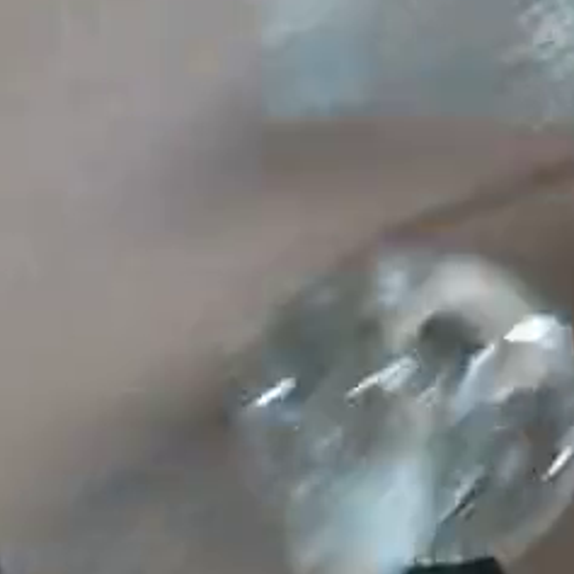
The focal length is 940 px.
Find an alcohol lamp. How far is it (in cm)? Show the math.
Pixel: (420, 420)
Opposite edges: (233, 402), (512, 558)
Size in the image = sqrt((512 - 233)**2 + (558 - 402)**2) = 320 px
Actual size ~ 9.1 cm
Distance from the camera = focal length * actual size / size in the image = 940 * 9.1 / 320 = 26.7 cm
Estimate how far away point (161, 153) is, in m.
0.25
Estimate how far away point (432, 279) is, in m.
0.25
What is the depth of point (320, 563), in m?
0.27
